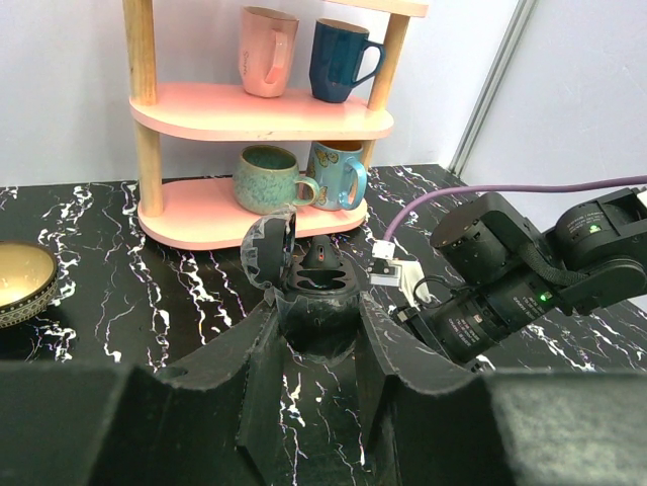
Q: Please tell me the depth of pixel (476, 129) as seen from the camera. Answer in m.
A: 1.008
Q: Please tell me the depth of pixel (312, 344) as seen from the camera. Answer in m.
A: 0.119
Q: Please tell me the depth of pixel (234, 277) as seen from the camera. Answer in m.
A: 0.555
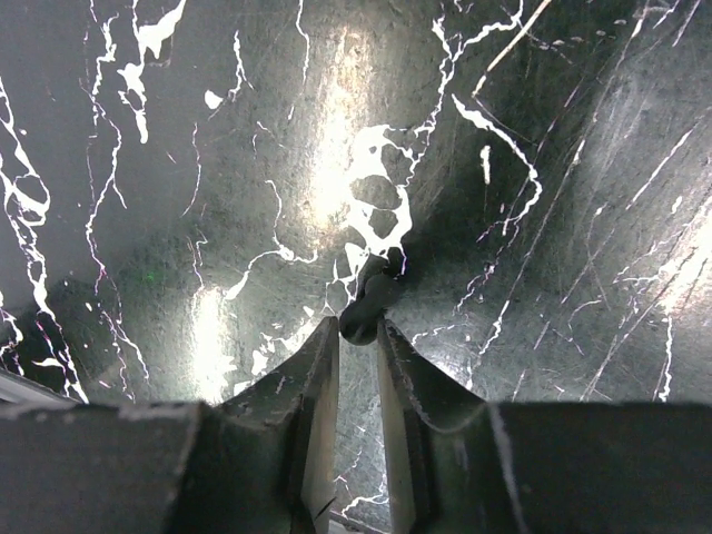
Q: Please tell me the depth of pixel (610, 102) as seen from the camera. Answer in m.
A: 0.111
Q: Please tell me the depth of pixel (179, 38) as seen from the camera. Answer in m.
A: 0.137
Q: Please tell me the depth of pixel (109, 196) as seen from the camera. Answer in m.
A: 0.176
